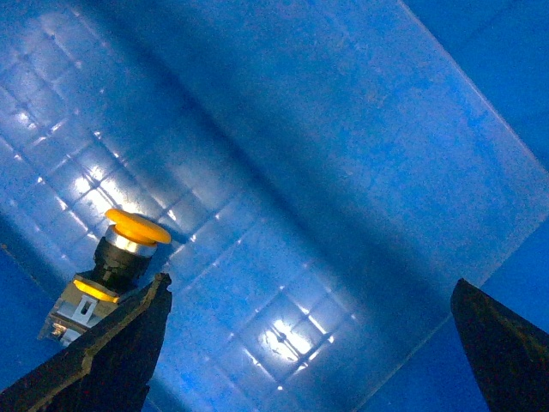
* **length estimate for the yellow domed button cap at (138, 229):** 36 mm.
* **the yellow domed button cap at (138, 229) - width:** 13 mm.
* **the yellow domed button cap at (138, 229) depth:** 186 mm.
